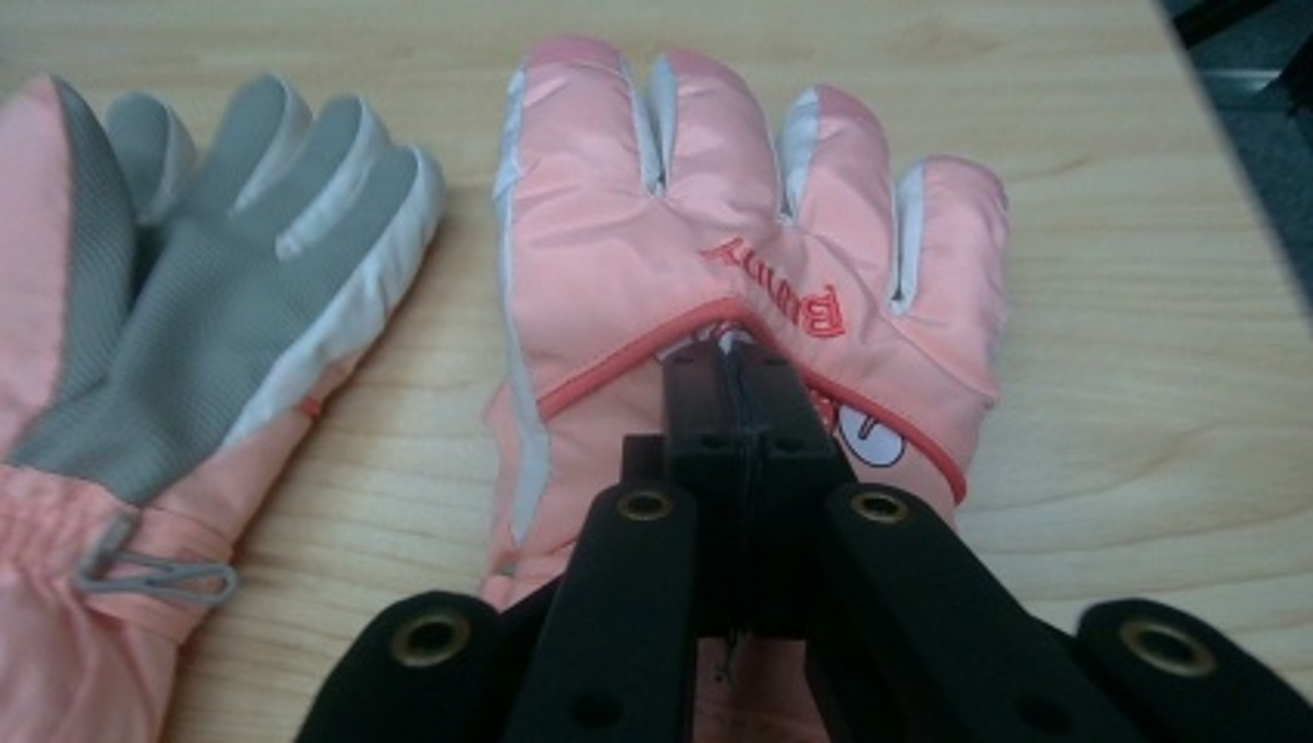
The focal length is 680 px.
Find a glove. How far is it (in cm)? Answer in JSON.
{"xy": [695, 227], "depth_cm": 12.7}
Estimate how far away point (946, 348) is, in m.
0.13
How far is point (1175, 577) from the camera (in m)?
0.15
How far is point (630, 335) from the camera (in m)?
0.12
